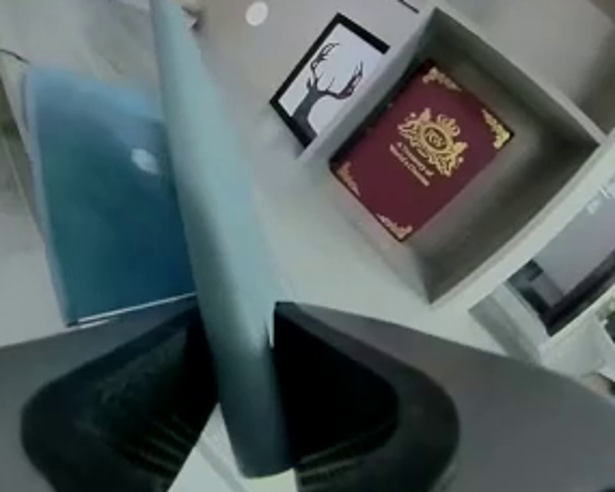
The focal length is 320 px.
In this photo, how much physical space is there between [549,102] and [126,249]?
437mm

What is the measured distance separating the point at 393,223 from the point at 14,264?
898mm

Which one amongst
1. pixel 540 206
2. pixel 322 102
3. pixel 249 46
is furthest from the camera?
pixel 249 46

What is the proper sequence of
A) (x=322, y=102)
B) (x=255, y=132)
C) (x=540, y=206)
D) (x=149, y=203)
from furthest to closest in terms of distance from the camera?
1. (x=322, y=102)
2. (x=255, y=132)
3. (x=540, y=206)
4. (x=149, y=203)

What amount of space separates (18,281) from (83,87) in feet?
2.43

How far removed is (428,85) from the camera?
0.41 meters

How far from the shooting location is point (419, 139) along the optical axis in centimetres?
44.0

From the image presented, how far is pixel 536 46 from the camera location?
37.3 cm

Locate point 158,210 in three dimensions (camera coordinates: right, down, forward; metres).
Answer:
(-0.095, -0.020, 0.196)

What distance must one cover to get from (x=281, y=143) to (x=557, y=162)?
378 mm

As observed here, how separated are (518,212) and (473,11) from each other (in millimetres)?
297

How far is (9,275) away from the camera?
0.64 metres

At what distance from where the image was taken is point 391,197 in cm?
48.0

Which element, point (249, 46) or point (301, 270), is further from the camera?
point (249, 46)

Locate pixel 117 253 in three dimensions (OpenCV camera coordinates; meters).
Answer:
(-0.100, 0.008, 0.159)

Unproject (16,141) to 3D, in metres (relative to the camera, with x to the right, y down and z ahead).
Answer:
(-0.697, -0.209, 0.567)

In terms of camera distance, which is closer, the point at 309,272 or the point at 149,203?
the point at 149,203

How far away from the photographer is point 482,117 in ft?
1.31

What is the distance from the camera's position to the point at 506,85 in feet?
1.27

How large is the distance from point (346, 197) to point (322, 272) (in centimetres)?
19.9

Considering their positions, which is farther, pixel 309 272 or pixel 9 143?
pixel 9 143

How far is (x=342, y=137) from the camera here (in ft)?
1.49

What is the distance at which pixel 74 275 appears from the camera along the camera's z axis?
13.5 centimetres
